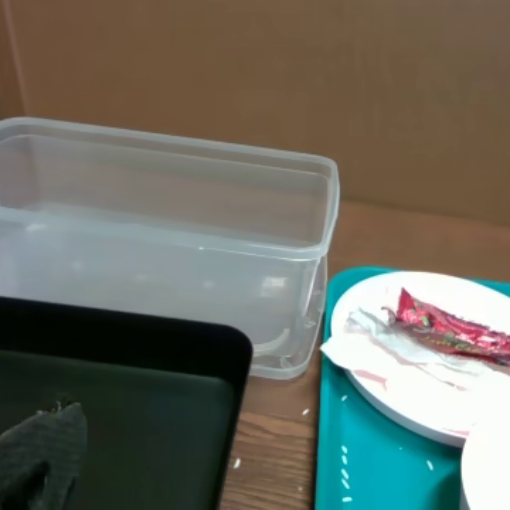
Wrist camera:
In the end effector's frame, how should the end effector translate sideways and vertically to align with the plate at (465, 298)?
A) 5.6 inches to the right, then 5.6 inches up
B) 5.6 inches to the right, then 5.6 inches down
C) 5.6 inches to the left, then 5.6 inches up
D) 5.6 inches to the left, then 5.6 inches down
B) 5.6 inches to the right, then 5.6 inches down
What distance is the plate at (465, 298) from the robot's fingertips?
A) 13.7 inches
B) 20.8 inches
A) 13.7 inches
